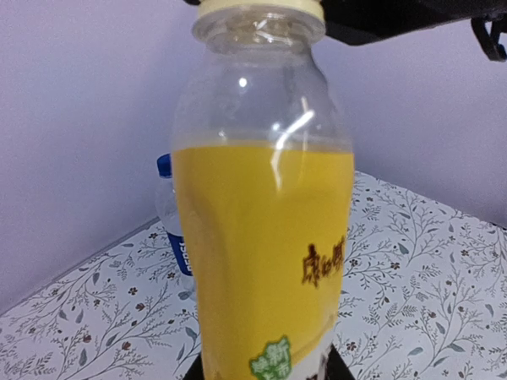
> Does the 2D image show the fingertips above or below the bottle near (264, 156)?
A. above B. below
B
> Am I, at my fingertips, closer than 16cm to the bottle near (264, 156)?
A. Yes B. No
A
